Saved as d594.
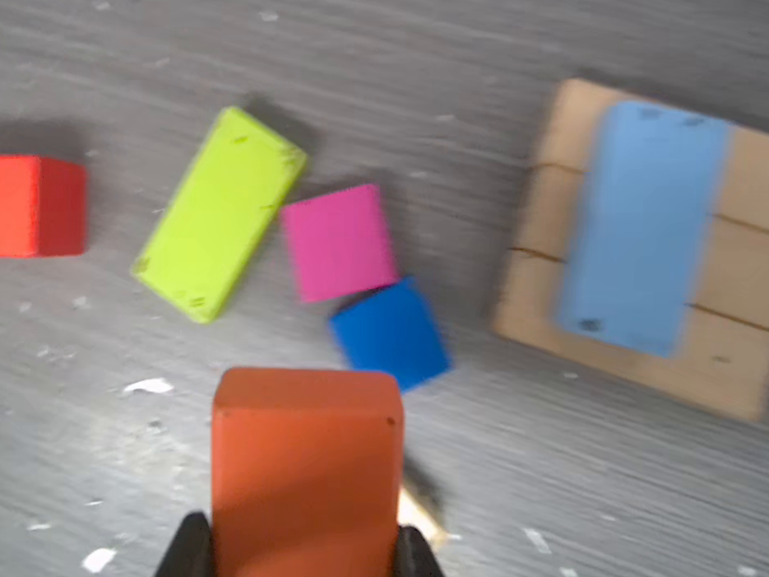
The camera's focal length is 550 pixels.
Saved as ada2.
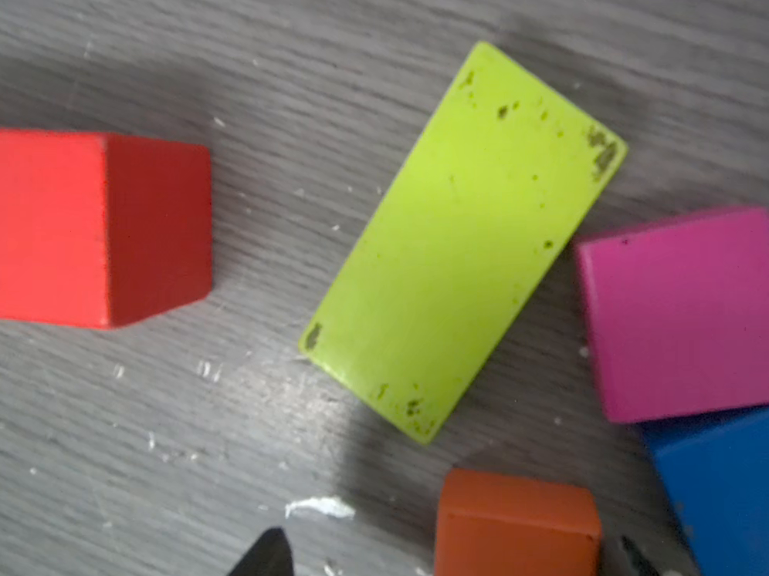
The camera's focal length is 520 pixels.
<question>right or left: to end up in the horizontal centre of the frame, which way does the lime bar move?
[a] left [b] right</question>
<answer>a</answer>
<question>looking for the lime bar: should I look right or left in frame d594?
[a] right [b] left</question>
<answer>b</answer>
